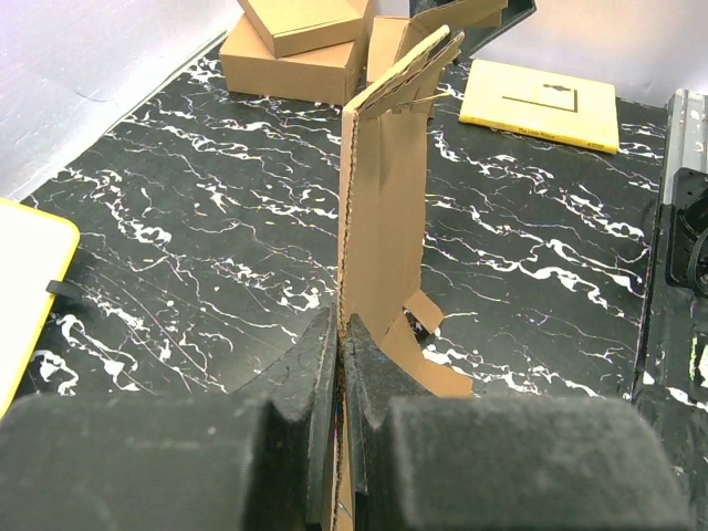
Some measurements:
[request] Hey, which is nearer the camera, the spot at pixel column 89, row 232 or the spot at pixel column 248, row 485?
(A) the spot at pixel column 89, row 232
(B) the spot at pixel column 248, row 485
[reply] B
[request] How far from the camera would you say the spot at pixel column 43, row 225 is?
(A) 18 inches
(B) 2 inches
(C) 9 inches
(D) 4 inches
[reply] A
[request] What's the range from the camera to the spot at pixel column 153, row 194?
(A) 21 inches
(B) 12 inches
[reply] A
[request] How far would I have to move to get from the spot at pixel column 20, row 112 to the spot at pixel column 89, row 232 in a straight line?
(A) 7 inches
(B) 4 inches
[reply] A
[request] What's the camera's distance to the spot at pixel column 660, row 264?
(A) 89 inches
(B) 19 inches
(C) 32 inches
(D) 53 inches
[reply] B
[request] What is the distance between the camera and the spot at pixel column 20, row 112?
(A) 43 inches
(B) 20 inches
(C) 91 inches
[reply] B
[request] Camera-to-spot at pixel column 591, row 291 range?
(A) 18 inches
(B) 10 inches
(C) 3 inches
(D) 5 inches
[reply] A
